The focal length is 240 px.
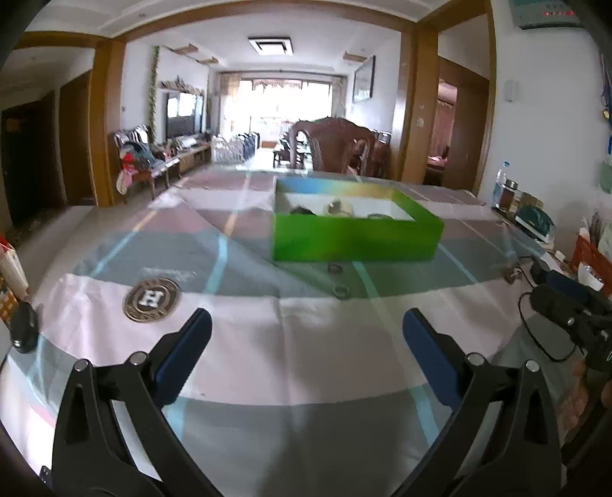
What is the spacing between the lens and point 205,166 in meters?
4.150

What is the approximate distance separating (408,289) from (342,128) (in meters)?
1.036

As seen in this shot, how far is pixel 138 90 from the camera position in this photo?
2.278 meters

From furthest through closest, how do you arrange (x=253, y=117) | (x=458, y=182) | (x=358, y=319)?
(x=253, y=117)
(x=458, y=182)
(x=358, y=319)

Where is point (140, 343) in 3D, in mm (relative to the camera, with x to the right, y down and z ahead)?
(-169, 103, 180)

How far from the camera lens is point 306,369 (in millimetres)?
190

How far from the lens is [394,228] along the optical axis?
0.327m

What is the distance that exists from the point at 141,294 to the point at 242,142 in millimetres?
4898

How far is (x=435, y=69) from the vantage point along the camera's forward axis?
5.499 feet

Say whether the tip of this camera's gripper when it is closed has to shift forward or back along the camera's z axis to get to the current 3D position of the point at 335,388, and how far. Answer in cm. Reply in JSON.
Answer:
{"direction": "forward", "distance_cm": 4.4}

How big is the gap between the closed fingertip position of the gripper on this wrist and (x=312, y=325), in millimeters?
120

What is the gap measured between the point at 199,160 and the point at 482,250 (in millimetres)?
4736

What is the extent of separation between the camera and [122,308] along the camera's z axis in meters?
0.212

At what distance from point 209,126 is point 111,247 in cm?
586.7

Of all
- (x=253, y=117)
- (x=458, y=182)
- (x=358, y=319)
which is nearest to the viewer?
(x=358, y=319)

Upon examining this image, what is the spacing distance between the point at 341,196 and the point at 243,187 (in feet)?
0.921

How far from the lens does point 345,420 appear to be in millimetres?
147

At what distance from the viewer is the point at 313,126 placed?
1097 mm

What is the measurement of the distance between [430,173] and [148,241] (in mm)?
4013

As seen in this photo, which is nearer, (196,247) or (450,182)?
(196,247)

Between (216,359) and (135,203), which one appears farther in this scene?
(135,203)

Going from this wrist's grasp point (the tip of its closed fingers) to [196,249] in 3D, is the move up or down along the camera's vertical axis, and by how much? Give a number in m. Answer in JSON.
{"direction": "up", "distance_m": 0.023}

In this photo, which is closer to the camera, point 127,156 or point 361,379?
point 361,379

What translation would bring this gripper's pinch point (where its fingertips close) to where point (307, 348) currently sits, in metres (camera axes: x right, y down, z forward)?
(0.002, 0.067, 0.081)

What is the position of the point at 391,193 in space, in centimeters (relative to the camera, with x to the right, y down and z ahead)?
(20.0, -11.4, 51.8)

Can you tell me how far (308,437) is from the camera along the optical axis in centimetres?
13.3

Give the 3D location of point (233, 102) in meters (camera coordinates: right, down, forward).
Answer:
(-1.800, -3.479, 4.907)
